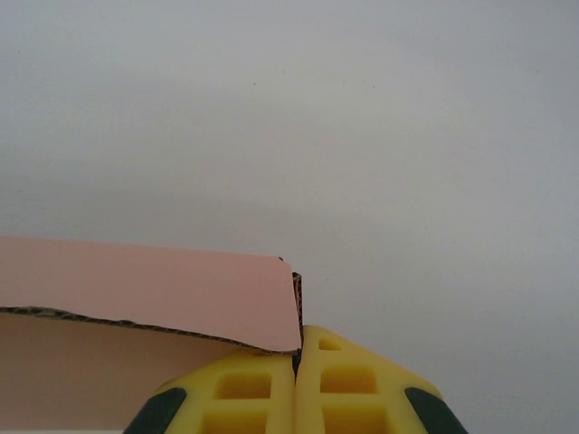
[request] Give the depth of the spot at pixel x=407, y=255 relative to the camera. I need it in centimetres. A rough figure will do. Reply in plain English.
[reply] The spot at pixel x=407, y=255 lies at roughly 23 centimeters from the camera.
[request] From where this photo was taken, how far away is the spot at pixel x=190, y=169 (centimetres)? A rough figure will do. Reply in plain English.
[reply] The range from the camera to the spot at pixel x=190, y=169 is 24 centimeters.
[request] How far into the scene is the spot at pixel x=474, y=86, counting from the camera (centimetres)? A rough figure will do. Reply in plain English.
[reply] The spot at pixel x=474, y=86 is at a depth of 31 centimeters.
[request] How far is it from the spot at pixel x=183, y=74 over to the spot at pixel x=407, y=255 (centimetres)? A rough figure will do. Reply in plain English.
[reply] A string stretched from the spot at pixel x=183, y=74 to the spot at pixel x=407, y=255 would measure 21 centimeters.
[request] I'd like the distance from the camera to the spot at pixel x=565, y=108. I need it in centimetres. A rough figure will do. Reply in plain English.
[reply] In camera coordinates, the spot at pixel x=565, y=108 has a depth of 31 centimeters.
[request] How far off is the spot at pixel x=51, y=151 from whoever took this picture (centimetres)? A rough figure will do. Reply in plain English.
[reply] The distance from the camera to the spot at pixel x=51, y=151 comes out to 23 centimeters.
